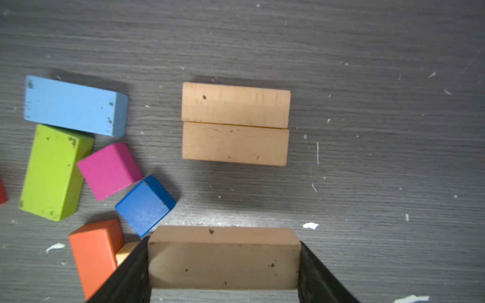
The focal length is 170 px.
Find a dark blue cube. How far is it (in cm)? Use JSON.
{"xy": [144, 204], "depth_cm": 12.4}
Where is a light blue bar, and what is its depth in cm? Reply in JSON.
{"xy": [73, 105], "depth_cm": 11.7}
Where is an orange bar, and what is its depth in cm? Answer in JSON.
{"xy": [95, 253], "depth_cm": 12.7}
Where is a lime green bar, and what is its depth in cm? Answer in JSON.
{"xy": [53, 172], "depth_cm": 12.2}
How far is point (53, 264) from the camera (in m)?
0.15
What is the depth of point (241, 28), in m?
0.12
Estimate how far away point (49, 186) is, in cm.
12.3
